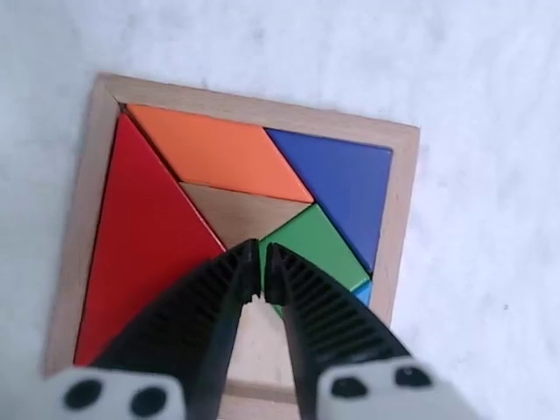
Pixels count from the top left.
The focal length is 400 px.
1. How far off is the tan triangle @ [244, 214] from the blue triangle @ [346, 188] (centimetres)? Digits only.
3.8
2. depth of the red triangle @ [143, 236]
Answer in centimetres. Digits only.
14.4
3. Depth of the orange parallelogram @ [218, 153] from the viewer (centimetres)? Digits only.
14.4
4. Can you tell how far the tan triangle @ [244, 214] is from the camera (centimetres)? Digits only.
14.3
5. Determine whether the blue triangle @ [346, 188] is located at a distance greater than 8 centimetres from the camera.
yes
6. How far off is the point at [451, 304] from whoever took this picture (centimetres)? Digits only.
15.1
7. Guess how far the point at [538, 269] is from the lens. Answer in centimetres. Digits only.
15.2
